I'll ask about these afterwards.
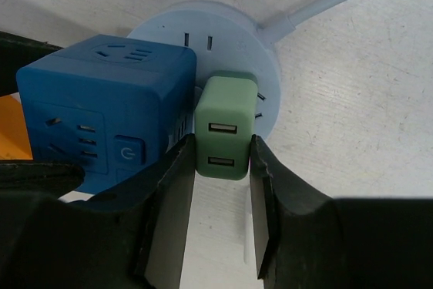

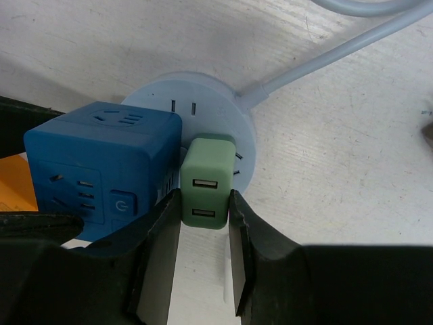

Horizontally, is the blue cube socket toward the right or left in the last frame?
left
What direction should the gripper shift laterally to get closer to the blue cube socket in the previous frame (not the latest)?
left
